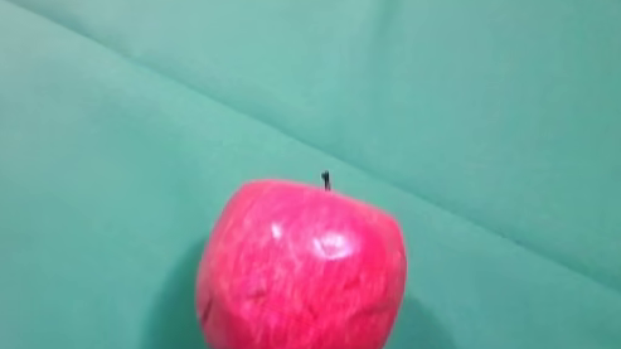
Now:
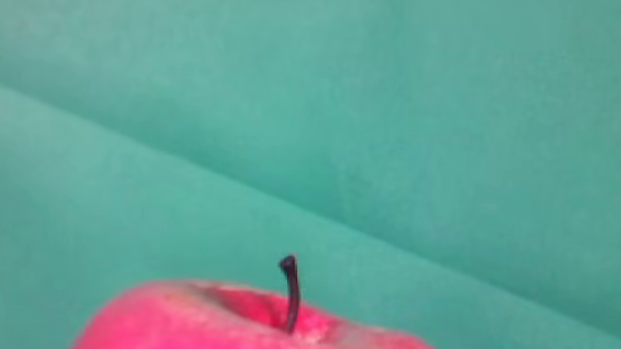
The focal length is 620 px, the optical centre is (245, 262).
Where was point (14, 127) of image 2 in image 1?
[170, 98]
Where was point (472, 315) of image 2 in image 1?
[412, 214]
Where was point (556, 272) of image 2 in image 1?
[457, 194]
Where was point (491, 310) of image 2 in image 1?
[422, 212]
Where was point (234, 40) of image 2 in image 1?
[293, 61]
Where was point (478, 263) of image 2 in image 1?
[416, 187]
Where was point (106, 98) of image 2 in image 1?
[221, 86]
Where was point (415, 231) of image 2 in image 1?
[383, 167]
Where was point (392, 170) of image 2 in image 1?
[373, 135]
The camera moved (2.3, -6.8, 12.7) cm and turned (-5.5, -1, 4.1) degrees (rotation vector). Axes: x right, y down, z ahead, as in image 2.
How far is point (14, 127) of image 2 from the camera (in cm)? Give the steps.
In image 1: (170, 98)
Lens distortion: small
Corrected for the turn = (170, 98) rotated by (5.5, 1, -4.1) degrees = (165, 39)
Parallax in x = 165 - 14 = 151 px
Pixels from centre = 165 - 245 = -80 px
Depth = (focal length * move right - pixels from centre * move ahead) / parallax = (620 * 2.3 - (-80) * 12.7) / 151 = (1426 - (-1016)) / 151 = 2442 / 151 = 16.2 cm
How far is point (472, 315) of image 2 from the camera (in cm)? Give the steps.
In image 1: (412, 214)
Lens distortion: small
Corrected for the turn = (412, 214) rotated by (5.5, 1, -4.1) degrees = (420, 141)
Parallax in y = 141 - 315 = -174 px
Pixels from centre = 141 - 262 = -121 px
Depth = (focal length * move down - pixels from centre * move ahead) / parallax = (620 * (-6.8) - (-121) * 12.7) / (-174) = (-4216 - (-1536.7)) / (-174) = -2679.3 / (-174) = 15.4 cm
